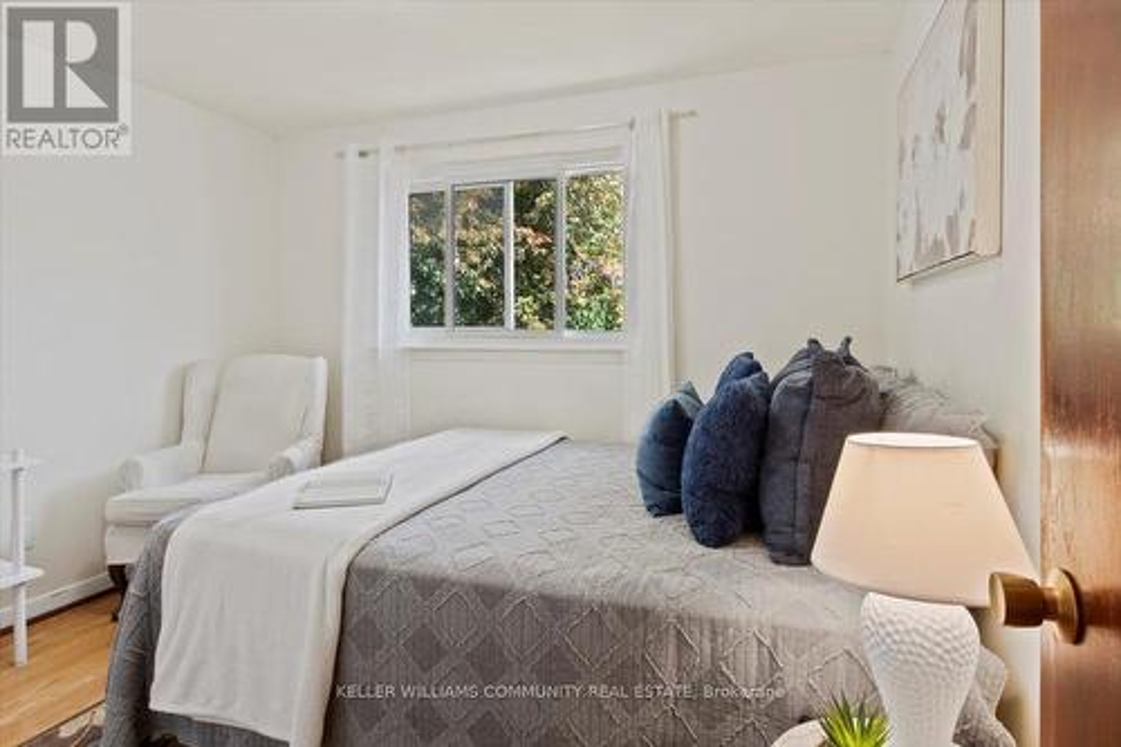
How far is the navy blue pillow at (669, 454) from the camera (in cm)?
199.7
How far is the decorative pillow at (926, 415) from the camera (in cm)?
155.6
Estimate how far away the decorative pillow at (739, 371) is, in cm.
225.2
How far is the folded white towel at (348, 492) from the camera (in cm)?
207.5
